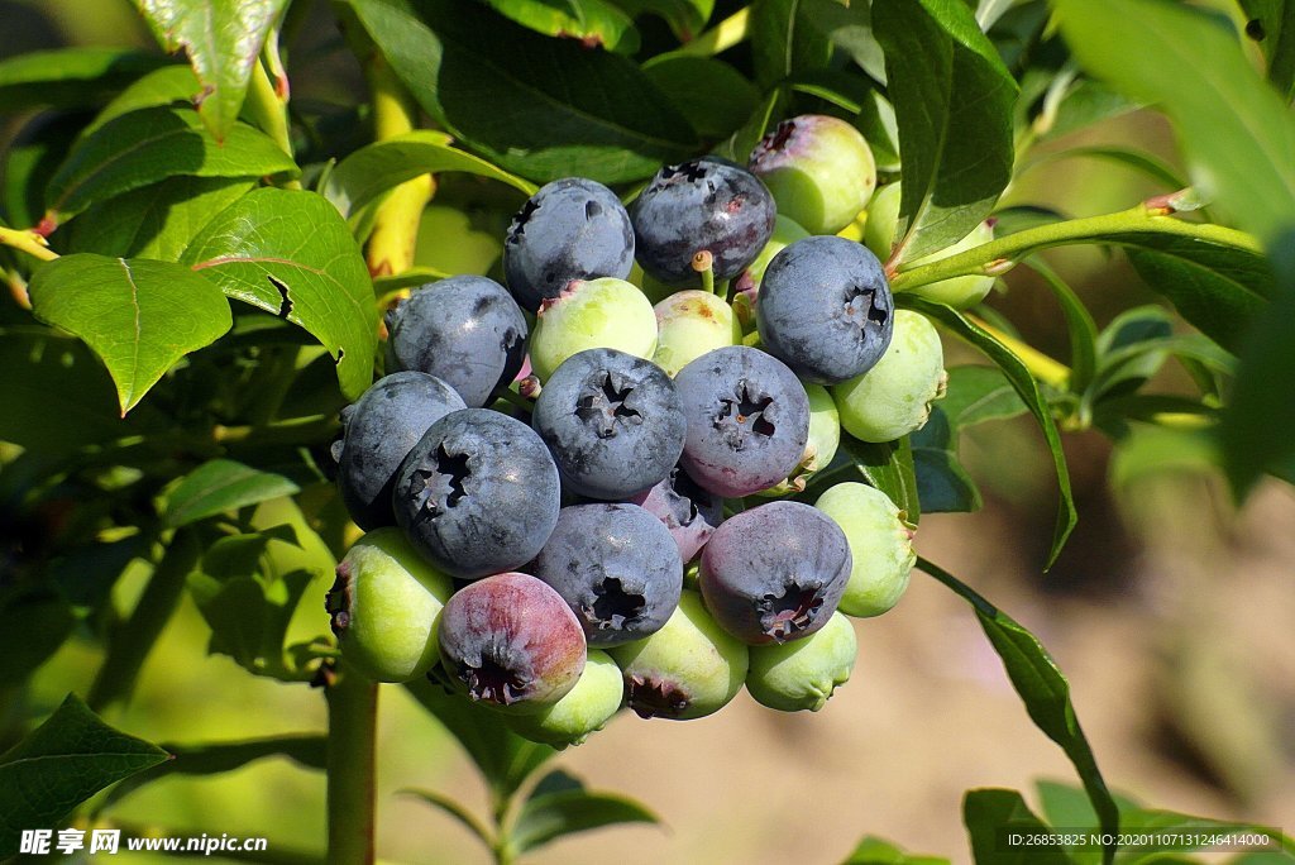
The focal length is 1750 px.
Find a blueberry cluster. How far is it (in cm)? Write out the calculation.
Pixel: (638, 449)
Edge pixels: (373, 678), (870, 191)
Apparent span = √((870 − 373)² + (678 − 191)²) = 696 px
Physical span ≈ 6.7 cm
Depth = focal length × physical span ÷ apparent span = 1750 × 6.7 ÷ 696 = 16.8 cm
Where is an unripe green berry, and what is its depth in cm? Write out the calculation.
Pixel: (387, 607)
Edge pixels: (381, 529), (392, 682)
Apparent span = √((392 − 381)² + (682 − 529)²) = 153 px
Physical span ≈ 1.4 cm
Depth = focal length × physical span ÷ apparent span = 1750 × 1.4 ÷ 153 = 16.0 cm
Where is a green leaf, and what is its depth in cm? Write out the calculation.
Pixel: (1024, 392)
Edge pixels: (908, 294), (1076, 520)
Apparent span = √((1076 − 908)² + (520 − 294)²) = 282 px
Physical span ≈ 2.8 cm
Depth = focal length × physical span ÷ apparent span = 1750 × 2.8 ÷ 282 = 17.4 cm
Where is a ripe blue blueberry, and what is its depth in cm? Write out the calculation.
Pixel: (478, 493)
Edge pixels: (453, 576), (502, 415)
Apparent span = √((502 − 453)² + (576 − 415)²) = 168 px
Physical span ≈ 1.5 cm
Depth = focal length × physical span ÷ apparent span = 1750 × 1.5 ÷ 168 = 15.6 cm
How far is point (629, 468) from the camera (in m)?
0.161
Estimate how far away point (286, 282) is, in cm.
17.3
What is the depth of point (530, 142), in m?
0.202
